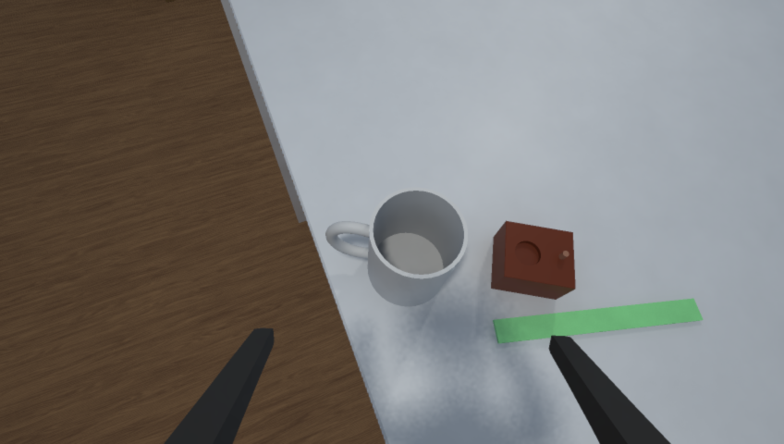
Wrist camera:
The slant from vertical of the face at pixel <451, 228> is 0°.
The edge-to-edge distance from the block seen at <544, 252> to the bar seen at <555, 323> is 1.3 centimetres.
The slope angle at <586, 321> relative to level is 0°.
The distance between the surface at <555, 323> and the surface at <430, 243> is 13.4 centimetres.
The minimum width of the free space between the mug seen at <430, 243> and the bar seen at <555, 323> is 5.4 centimetres.
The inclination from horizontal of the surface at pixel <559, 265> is 0°.
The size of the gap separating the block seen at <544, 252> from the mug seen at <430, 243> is 4.4 centimetres.
